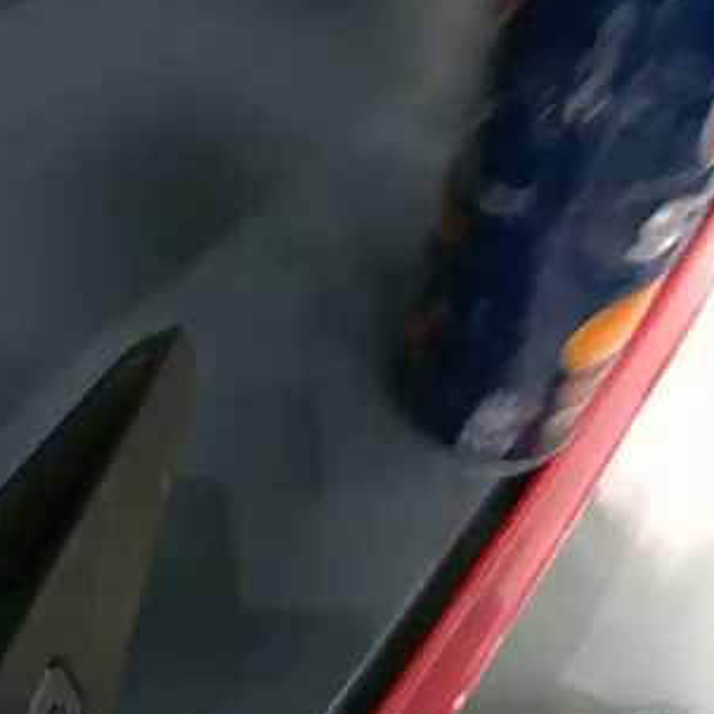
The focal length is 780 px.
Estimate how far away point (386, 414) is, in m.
0.257
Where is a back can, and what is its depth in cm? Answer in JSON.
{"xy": [648, 39], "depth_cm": 12.7}
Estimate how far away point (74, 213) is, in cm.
27.8
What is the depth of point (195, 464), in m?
0.239
